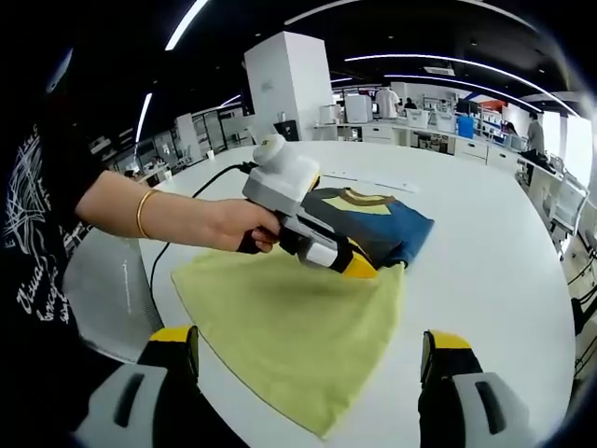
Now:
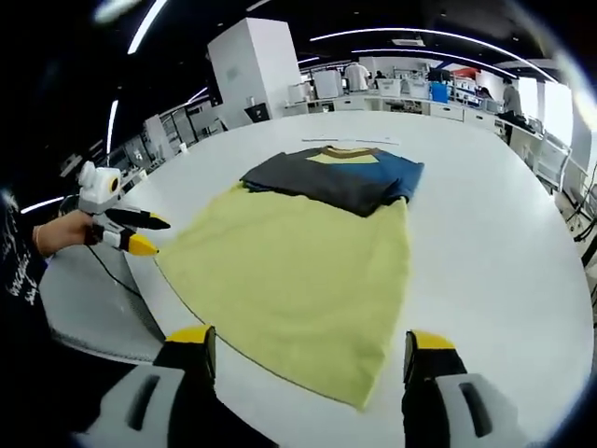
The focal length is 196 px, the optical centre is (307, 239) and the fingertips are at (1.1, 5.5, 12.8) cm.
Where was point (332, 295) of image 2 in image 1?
[319, 346]
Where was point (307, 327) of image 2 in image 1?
[292, 367]
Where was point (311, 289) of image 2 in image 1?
[302, 337]
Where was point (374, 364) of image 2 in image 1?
[339, 408]
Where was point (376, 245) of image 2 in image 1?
[367, 306]
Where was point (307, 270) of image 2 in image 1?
[303, 318]
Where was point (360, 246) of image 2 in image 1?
[352, 305]
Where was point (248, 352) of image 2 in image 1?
[241, 375]
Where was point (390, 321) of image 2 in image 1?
[361, 378]
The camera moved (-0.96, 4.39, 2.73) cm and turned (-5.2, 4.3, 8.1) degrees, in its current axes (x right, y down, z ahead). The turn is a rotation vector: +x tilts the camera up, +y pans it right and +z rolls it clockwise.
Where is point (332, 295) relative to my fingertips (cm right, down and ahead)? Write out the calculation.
Same point in image 1: (319, 346)
Lens distortion: too large to triangulate
Estimated depth ≈ 16.7 cm
Right of the camera = (x − centre x) × depth ÷ focal length = (332 − 307) × 16.7 ÷ 196 = 2.1 cm
Down from the camera = (y − centre y) × depth ÷ focal length = (295 − 239) × 16.7 ÷ 196 = 4.8 cm
From the fingertips = (right, down, depth) − fingertips = (2.1, 4.8, 16.7) − (1.1, 5.5, 12.8) = (1.0, -0.7, 3.9) cm
Would closing now pinch that exact spot? no
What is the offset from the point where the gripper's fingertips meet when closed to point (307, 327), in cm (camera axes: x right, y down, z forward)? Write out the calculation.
Same point in image 1: (292, 367)
Lens distortion: too large to triangulate
Estimated depth ≈ 14.9 cm
Right of the camera ≈ 0.0 cm
Down from the camera ≈ 7.1 cm
From the fingertips = (right, down, depth) − fingertips = (0.0, 7.1, 14.9) − (1.1, 5.5, 12.8) = (-1.1, 1.6, 2.1) cm
Would closing now pinch that exact spot? no
